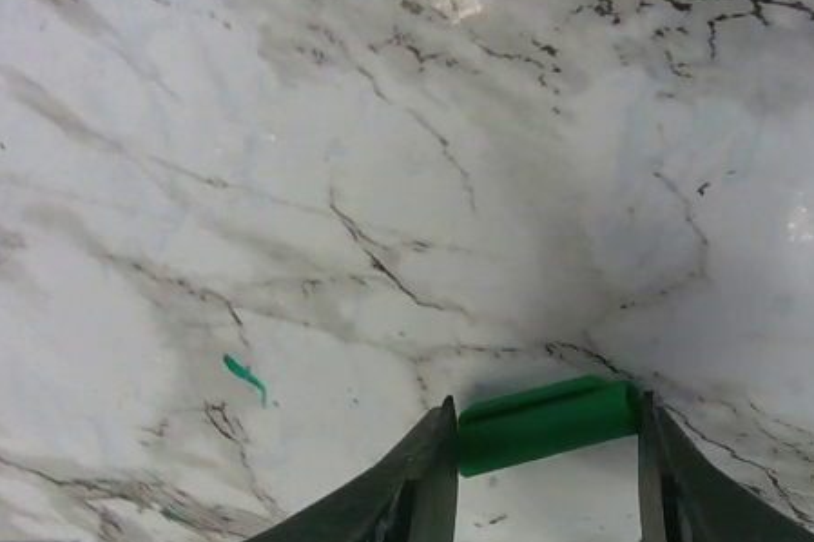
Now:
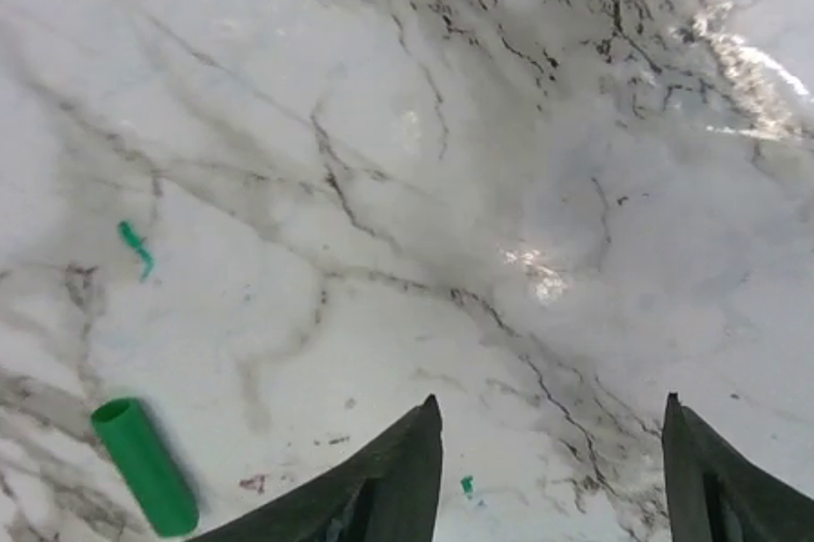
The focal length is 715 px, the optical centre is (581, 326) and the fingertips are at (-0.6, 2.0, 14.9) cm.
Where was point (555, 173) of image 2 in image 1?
[607, 181]
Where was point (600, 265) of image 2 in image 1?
[706, 274]
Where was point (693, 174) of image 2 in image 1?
[786, 126]
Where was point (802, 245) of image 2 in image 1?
out of view
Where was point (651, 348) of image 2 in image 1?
[810, 357]
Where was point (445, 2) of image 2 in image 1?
[403, 30]
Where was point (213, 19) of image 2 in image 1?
[204, 140]
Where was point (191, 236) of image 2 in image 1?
[283, 355]
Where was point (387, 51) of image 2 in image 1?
[369, 110]
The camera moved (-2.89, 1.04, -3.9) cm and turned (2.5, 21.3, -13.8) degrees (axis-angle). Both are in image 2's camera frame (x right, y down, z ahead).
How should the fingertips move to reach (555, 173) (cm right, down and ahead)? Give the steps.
In image 1: (607, 181)
Lens distortion: small
Corrected for the turn = (607, 181) rotated by (-2.5, -21.3, 13.8) degrees = (368, 185)
Disparity in x = 368 - 555 = -187 px
Pixels from centre = 368 - 581 = -213 px
Depth = (focal length × move right - pixels from centre × move ahead) / disparity = (715 × (-2.89) - (-213) × (-3.9)) / (-187) = (-2066.35 - 830.7) / (-187) = -2897.05 / (-187) = 15.5 cm
Right of the camera = (x - centre x) × depth / focal length = (555 - 581) × 15.5 / 715 = -0.6 cm
Down from the camera = (y - centre y) × depth / focal length = (173 - 326) × 15.5 / 715 = -3.3 cm
From the fingertips = (right, down, depth) - fingertips = (-0.6, -3.3, 15.5) - (-0.6, 2.0, 14.9) = (0.0, -5.3, 0.6) cm
Between the fingers? no
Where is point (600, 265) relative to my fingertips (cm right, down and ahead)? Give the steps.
In image 1: (706, 274)
Lens distortion: small
Corrected for the turn = (706, 274) rotated by (-2.5, -21.3, 13.8) degrees = (445, 304)
Disparity in x = 445 - 600 = -155 px
Pixels from centre = 445 - 581 = -136 px
Depth = (focal length × move right - pixels from centre × move ahead) / disparity = (715 × (-2.89) - (-136) × (-3.9)) / (-155) = (-2066.35 - 530.4) / (-155) = -2596.75 / (-155) = 16.8 cm
Right of the camera = (x - centre x) × depth / focal length = (600 - 581) × 16.8 / 715 = 0.4 cm
Down from the camera = (y - centre y) × depth / focal length = (265 - 326) × 16.8 / 715 = -1.4 cm
From the fingertips = (right, down, depth) - fingertips = (0.4, -1.4, 16.8) - (-0.6, 2.0, 14.9) = (1.0, -3.4, 1.9) cm
Between the fingers? no
